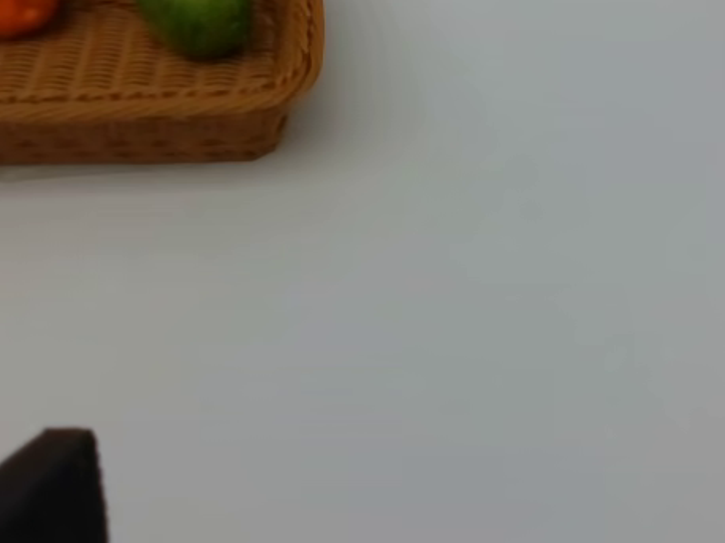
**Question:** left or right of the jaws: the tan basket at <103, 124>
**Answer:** Left

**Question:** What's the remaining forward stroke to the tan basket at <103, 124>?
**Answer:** Approx. 0.363 meters

